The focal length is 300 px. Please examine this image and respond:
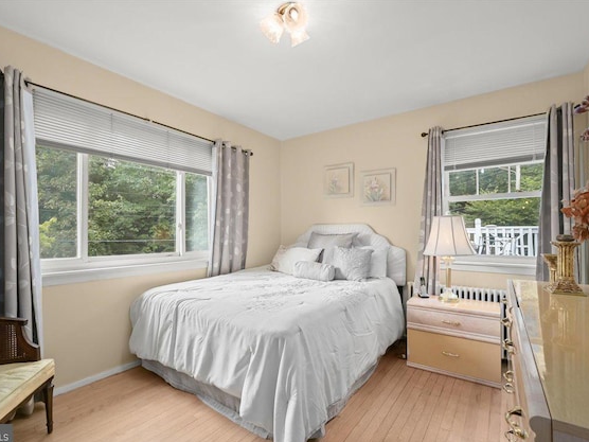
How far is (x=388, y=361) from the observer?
9.18ft

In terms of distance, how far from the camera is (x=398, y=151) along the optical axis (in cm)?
341

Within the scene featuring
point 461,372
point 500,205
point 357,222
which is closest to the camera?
point 461,372

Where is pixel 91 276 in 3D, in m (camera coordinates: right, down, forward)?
(-1.62, 0.44, 2.29)

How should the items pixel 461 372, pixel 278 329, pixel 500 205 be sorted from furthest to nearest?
pixel 500 205
pixel 461 372
pixel 278 329

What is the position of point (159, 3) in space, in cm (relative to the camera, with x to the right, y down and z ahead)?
(-79, -127, 172)

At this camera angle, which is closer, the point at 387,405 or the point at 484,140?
the point at 387,405

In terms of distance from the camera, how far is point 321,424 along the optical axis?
63.7 inches

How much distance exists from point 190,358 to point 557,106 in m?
3.53

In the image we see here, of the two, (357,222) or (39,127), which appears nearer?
(39,127)

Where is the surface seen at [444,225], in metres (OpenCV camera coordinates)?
(1.30, 0.04, 2.68)

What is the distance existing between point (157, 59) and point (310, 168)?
2.29 metres

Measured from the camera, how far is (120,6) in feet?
5.68

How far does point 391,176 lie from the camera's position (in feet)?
11.3

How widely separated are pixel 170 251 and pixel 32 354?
56.2 inches

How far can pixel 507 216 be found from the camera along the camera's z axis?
9.72 ft

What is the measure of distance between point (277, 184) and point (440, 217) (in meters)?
2.29

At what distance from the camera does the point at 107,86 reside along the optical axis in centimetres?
243

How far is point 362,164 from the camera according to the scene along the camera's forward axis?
366cm

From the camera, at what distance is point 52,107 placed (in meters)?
2.11

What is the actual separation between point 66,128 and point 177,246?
1395mm

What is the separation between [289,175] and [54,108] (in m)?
2.79

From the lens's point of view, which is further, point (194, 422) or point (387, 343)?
point (387, 343)
